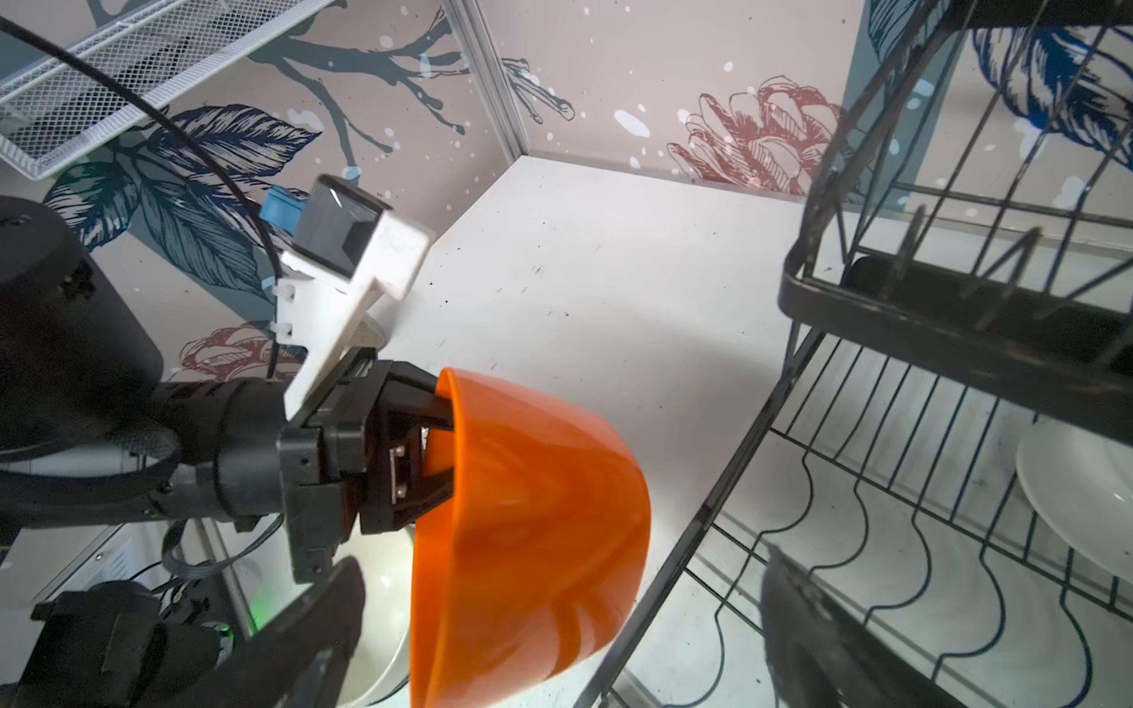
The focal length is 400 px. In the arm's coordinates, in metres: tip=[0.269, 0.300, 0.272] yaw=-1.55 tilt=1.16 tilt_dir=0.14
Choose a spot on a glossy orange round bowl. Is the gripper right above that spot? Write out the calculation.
Glossy orange round bowl: at (529, 554)
Spot straight below the gripper: (613, 615)
Error right in the image: about -0.019 m
Error up in the image: about 0.012 m
Image right, in the arm's axes = (cos(yaw), sin(yaw)) = (cos(-1.55), sin(-1.55)) = (0.021, -1.000)
Image up, in the arm's axes = (-sin(yaw), cos(yaw)) = (1.000, 0.021)
Move = error right * image right + error up * image up = -0.019 * (0.021, -1.000) + 0.012 * (1.000, 0.021) = (0.012, 0.019) m
Target = tip + move = (0.269, 0.300) + (0.012, 0.019) = (0.281, 0.319) m
Distance to move = sqrt(0.012^2 + 0.019^2) = 0.022 m
Lined up (within 0.02 m)? 0.022 >= 0.02, so no
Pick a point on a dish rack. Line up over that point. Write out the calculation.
Dish rack: at (962, 330)
Spot straight below the gripper: (613, 615)
Error right in the image: about 0.112 m
Error up in the image: about 0.050 m
Image right, in the arm's axes = (cos(yaw), sin(yaw)) = (cos(-1.55), sin(-1.55)) = (0.021, -1.000)
Image up, in the arm's axes = (-sin(yaw), cos(yaw)) = (1.000, 0.021)
Move = error right * image right + error up * image up = 0.112 * (0.021, -1.000) + 0.050 * (1.000, 0.021) = (0.052, -0.111) m
Target = tip + move = (0.269, 0.300) + (0.052, -0.111) = (0.321, 0.189) m
Distance to move = sqrt(0.052^2 + (-0.111)^2) = 0.123 m
Lined up already (within 0.02 m)? 0.123 >= 0.02, so no
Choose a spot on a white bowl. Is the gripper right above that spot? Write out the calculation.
White bowl: at (391, 600)
Spot straight below the gripper: (613, 615)
Error right in the image: about -0.233 m
Error up in the image: about 0.040 m
Image right, in the arm's axes = (cos(yaw), sin(yaw)) = (cos(-1.55), sin(-1.55)) = (0.021, -1.000)
Image up, in the arm's axes = (-sin(yaw), cos(yaw)) = (1.000, 0.021)
Move = error right * image right + error up * image up = -0.233 * (0.021, -1.000) + 0.040 * (1.000, 0.021) = (0.035, 0.234) m
Target = tip + move = (0.269, 0.300) + (0.035, 0.234) = (0.304, 0.534) m
Distance to move = sqrt(0.035^2 + 0.234^2) = 0.237 m
Lined up (within 0.02 m)? 0.237 >= 0.02, so no
